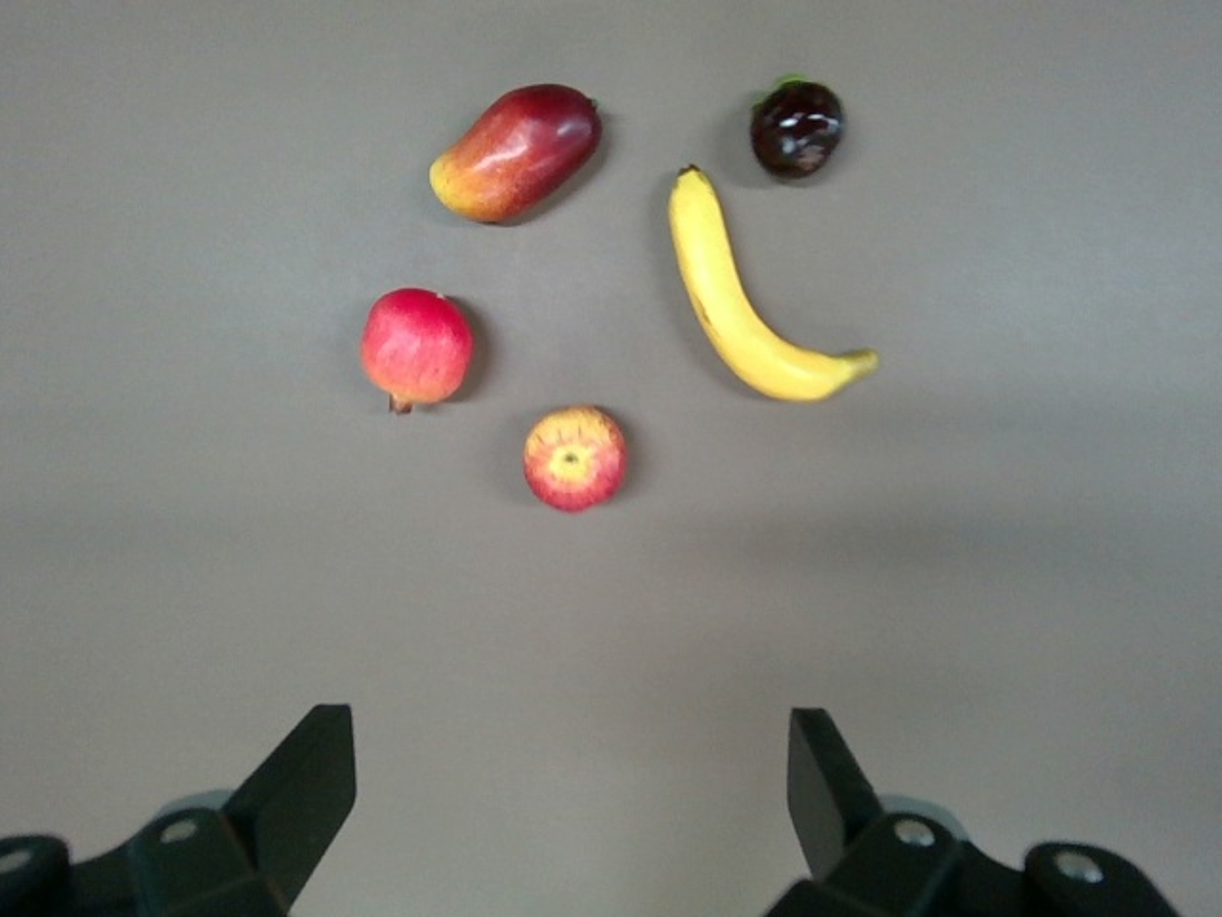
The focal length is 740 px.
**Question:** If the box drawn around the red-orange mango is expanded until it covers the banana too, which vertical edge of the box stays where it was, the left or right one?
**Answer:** Left.

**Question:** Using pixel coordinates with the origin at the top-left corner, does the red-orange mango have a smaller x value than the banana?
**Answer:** Yes.

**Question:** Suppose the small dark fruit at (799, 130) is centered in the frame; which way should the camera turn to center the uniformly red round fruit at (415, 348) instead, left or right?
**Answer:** Left.

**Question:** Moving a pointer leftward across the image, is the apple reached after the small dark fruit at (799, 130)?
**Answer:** Yes.

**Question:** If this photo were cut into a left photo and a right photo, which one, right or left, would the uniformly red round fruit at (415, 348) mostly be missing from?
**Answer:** Right.

